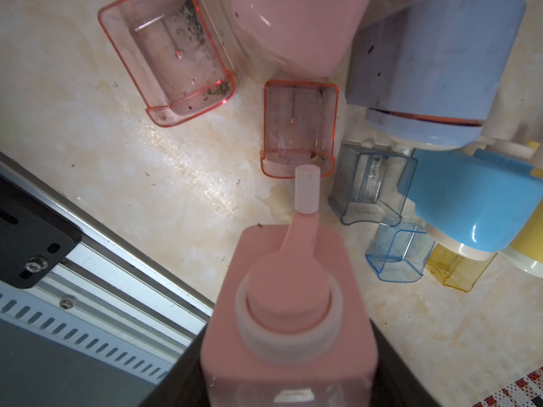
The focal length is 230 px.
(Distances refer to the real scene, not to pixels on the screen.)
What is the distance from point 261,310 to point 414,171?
192mm

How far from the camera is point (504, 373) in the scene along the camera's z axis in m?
0.433

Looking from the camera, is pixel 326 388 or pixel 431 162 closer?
pixel 326 388

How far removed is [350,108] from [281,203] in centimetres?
9.8

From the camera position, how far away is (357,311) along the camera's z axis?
0.257ft

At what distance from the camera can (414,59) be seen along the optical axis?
0.107 m

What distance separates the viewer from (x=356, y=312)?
0.078 metres

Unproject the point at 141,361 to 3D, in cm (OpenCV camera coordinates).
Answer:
(-14.9, 17.1, 27.9)

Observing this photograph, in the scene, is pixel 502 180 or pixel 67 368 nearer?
pixel 502 180

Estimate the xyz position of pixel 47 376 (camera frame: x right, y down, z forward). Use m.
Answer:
(-0.243, 0.177, 0.271)

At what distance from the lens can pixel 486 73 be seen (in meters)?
0.098

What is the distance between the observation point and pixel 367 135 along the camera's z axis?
197 millimetres

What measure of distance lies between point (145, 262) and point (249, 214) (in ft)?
0.353

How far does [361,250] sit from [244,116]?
0.597 feet

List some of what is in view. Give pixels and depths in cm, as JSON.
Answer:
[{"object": "pink sharpener", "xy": [291, 282], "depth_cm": 7.6}, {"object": "white knob", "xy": [307, 191], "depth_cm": 12.0}, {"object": "loose red-edged tray", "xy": [167, 64], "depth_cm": 16.1}, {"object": "counter", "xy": [135, 158], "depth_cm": 18.6}]

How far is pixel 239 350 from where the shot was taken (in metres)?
0.073

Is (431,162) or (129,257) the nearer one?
(431,162)

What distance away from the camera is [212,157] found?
0.192 metres
